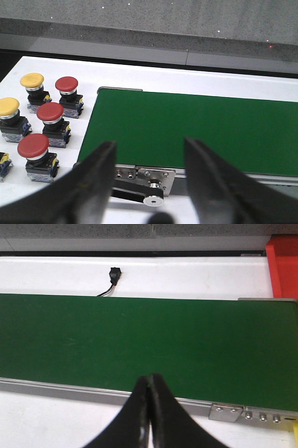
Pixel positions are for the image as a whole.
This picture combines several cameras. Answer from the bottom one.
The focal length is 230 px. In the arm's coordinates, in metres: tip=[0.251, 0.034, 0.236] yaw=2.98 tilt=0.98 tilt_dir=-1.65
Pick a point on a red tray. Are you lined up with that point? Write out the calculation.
Red tray: at (282, 266)
Spot straight below the gripper: (173, 446)
Gap right in the image ≈ 0.226 m
Gap up in the image ≈ 0.307 m
Image right, in the arm's axes = (cos(yaw), sin(yaw)) = (cos(2.98), sin(2.98)) = (-0.987, 0.161)
Image up, in the arm's axes = (-sin(yaw), cos(yaw)) = (-0.161, -0.987)
Move = gap right × image right + gap up × image up = 0.226 × (-0.987, 0.161) + 0.307 × (-0.161, -0.987) = (-0.272, -0.267) m
New position = tip + move = (0.251, 0.034) + (-0.272, -0.267) = (-0.021, -0.233) m
Length of the move = √((-0.272)² + (-0.267)²) = 0.381 m
Lined up (within 0.02 m)? 0.381 ≥ 0.02, so no
